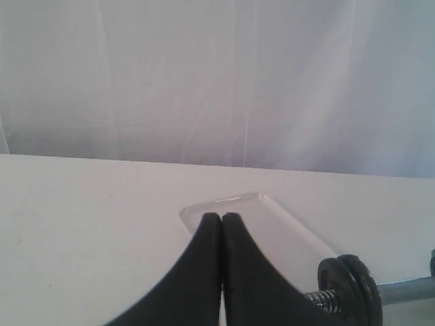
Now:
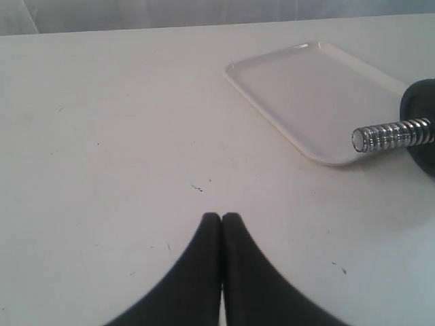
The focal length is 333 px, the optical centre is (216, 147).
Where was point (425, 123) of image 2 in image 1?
[333, 295]
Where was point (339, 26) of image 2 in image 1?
[278, 178]
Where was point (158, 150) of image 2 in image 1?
[108, 299]
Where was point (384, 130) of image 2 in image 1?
hidden
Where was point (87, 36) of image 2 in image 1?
[56, 161]
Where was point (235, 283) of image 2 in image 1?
on the gripper
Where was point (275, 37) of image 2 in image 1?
[225, 181]
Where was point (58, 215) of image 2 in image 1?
out of view
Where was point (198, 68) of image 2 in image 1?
[156, 208]
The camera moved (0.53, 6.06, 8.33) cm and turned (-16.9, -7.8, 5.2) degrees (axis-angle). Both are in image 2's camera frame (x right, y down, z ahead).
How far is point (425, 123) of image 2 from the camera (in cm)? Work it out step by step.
Match in image 1: (333, 295)
Lens distortion: small
Corrected for the turn = (333, 295) rotated by (16.9, 7.8, -5.2) degrees = (384, 181)
Parallax in y = 181 - 123 = 58 px
Pixels from centre = 181 - 147 = 34 px
Depth = (focal length × move down - pixels from centre × move ahead) / parallax = (333 × 6.06 - 34 × 8.33) / 58 = (2017.98 - 283.22) / 58 = 1734.76 / 58 = 29.9 cm
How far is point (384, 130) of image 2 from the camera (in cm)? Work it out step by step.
Match in image 1: hidden, so can't triangulate
Depth by eye ≈ 30.2 cm
